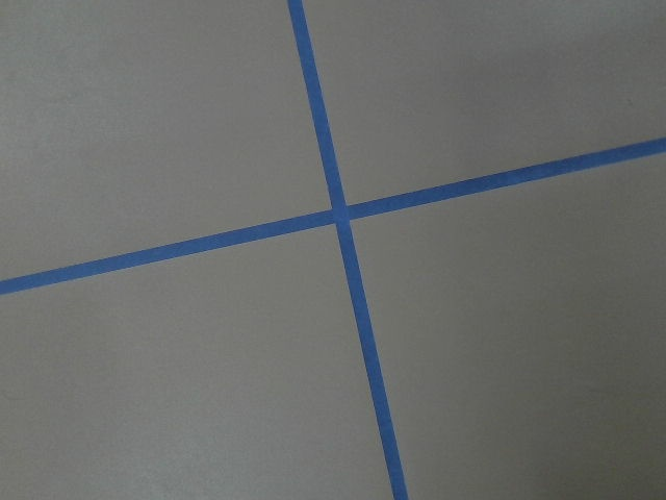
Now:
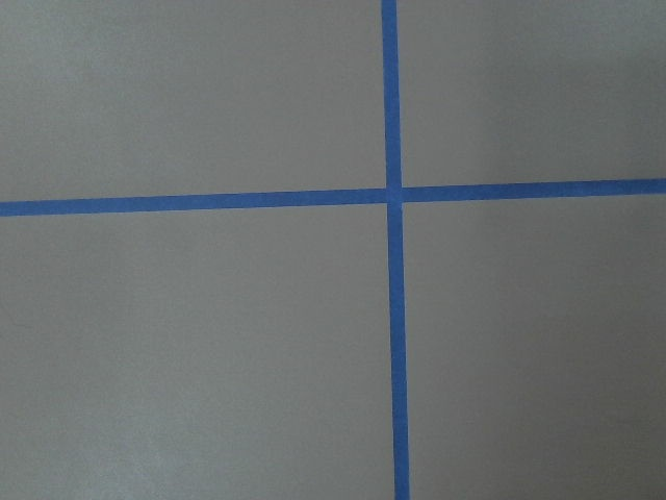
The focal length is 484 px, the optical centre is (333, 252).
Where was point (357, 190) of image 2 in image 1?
[305, 215]
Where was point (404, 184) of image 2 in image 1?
[348, 203]
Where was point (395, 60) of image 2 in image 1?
[319, 89]
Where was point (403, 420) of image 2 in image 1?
[388, 425]
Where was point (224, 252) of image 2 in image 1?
[191, 296]
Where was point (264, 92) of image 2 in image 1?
[203, 140]
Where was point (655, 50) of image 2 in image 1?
[559, 35]
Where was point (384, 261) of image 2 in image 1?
[343, 278]
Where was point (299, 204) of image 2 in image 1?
[253, 239]
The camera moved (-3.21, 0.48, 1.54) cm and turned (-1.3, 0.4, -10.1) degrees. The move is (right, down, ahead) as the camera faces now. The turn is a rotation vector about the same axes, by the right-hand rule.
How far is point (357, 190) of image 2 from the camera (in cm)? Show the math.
Same point in image 1: (305, 215)
Lens distortion: small
With the camera's turn undone = (305, 215) rotated by (1.3, -0.4, 10.1) degrees = (309, 199)
Parallax in x = 309 − 357 = -48 px
Pixels from centre = 309 − 333 = -24 px
Depth = (focal length × move right − pixels from centre × move ahead) ÷ parallax = (484 × (-3.21) − (-24) × 1.54) ÷ (-48) = (-1553.64 − (-36.96)) ÷ (-48) = -1516.68 ÷ (-48) = 31.6 cm
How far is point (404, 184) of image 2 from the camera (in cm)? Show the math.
Same point in image 1: (348, 203)
Lens distortion: small
With the camera's turn undone = (348, 203) rotated by (1.3, -0.4, 10.1) degrees = (354, 195)
Parallax in x = 354 − 404 = -50 px
Pixels from centre = 354 − 333 = 21 px
Depth = (focal length × move right − pixels from centre × move ahead) ÷ parallax = (484 × (-3.21) − 21 × 1.54) ÷ (-50) = (-1553.64 − 32.34) ÷ (-50) = -1585.98 ÷ (-50) = 31.7 cm
